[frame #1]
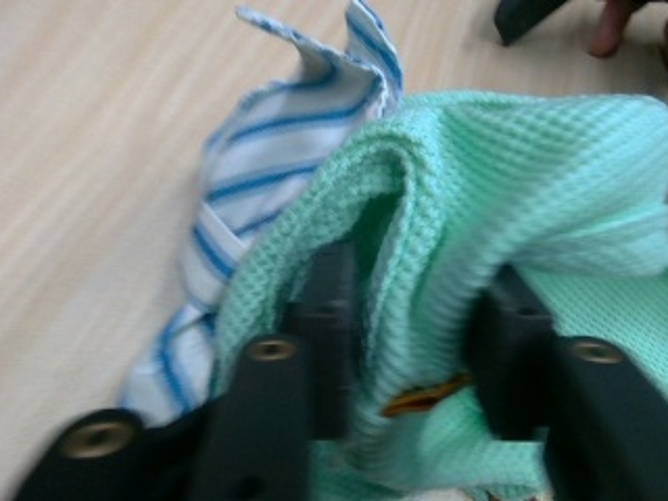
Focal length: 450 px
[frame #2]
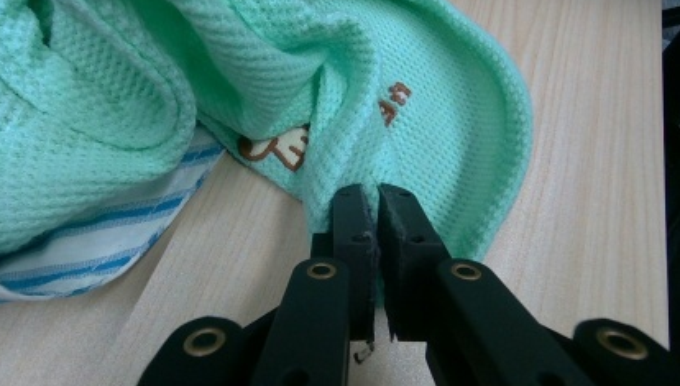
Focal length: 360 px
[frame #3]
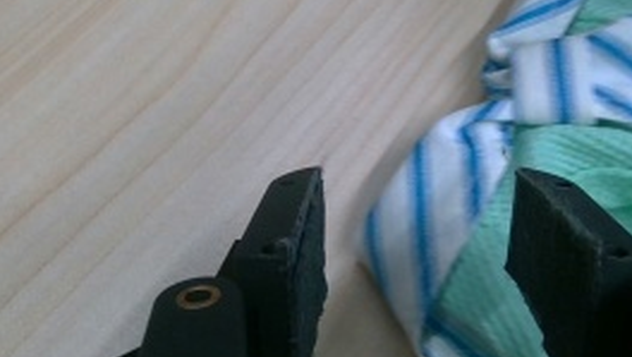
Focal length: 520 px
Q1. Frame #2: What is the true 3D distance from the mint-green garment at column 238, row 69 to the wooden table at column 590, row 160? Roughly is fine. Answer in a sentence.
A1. The wooden table at column 590, row 160 lies at a distance from the mint-green garment at column 238, row 69 of about 13cm.

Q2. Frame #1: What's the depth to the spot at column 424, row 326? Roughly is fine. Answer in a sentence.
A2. The spot at column 424, row 326 is at a depth of 9cm.

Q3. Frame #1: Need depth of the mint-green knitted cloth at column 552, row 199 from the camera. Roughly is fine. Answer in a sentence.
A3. From where the picture was taken, the mint-green knitted cloth at column 552, row 199 is about 8cm away.

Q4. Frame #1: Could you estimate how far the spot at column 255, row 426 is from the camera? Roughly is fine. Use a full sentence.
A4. The distance between the camera and the spot at column 255, row 426 comes out to 5cm.

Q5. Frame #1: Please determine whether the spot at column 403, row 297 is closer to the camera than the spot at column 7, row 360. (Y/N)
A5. Y

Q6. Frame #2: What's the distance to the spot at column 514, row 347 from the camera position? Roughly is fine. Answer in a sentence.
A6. The range from the camera to the spot at column 514, row 347 is 5cm.

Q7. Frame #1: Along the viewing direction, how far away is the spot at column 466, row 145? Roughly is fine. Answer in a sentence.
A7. The distance between the lens and the spot at column 466, row 145 is 9cm.

